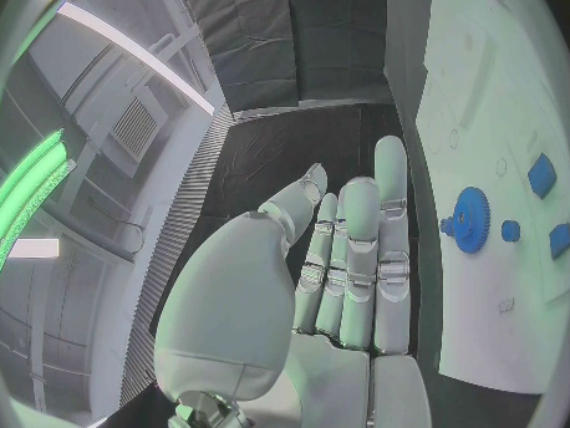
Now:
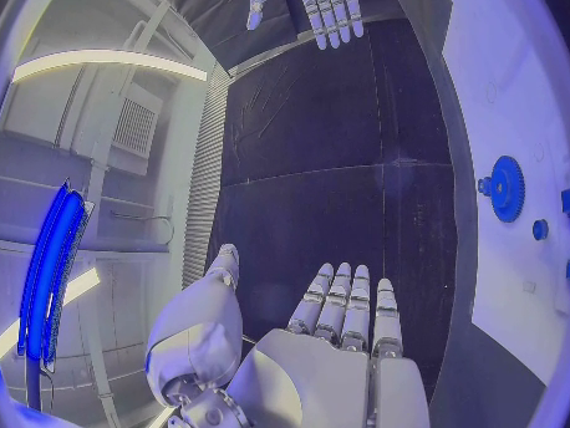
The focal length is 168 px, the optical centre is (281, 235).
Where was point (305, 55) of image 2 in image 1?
[302, 120]
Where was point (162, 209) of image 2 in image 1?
[138, 217]
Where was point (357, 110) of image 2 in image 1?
[340, 177]
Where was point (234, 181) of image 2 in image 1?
[214, 213]
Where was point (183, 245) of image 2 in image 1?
[149, 261]
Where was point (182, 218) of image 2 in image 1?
[155, 233]
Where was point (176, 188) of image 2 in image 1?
[157, 203]
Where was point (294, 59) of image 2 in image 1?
[292, 120]
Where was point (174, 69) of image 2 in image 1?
[187, 91]
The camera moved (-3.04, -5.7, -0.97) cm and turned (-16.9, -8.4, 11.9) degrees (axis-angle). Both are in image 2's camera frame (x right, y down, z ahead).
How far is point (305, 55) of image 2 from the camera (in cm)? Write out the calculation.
Same point in image 1: (302, 120)
Lens distortion: too large to triangulate
Depth ≈ 86.6 cm
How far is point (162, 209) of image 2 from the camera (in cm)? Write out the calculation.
Same point in image 1: (138, 217)
Lens distortion: too large to triangulate
Depth ≈ 146.6 cm
